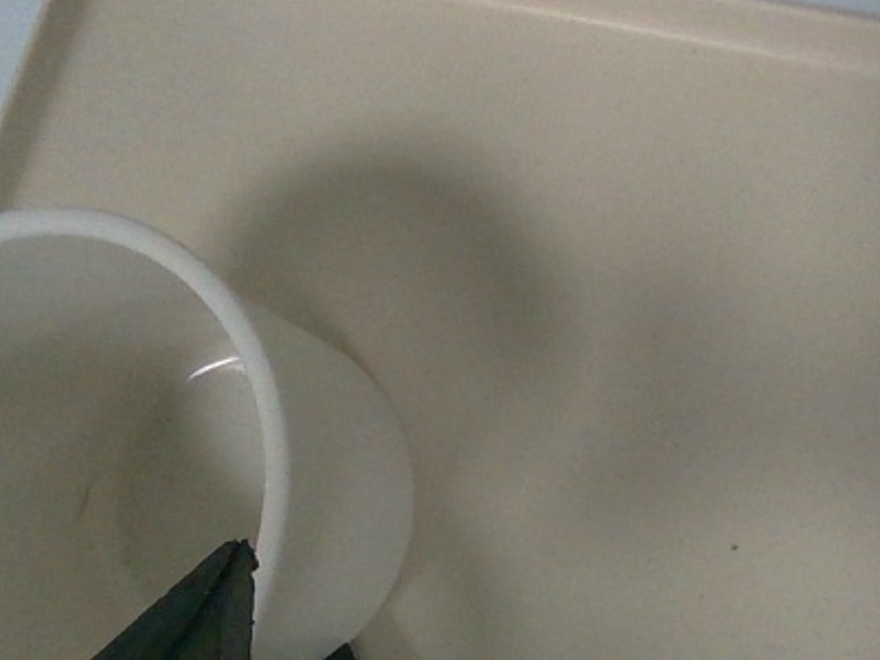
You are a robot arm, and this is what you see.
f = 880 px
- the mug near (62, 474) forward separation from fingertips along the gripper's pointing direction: 9.5 centimeters.
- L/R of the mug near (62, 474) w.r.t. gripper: Left.
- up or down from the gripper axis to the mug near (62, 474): Down.
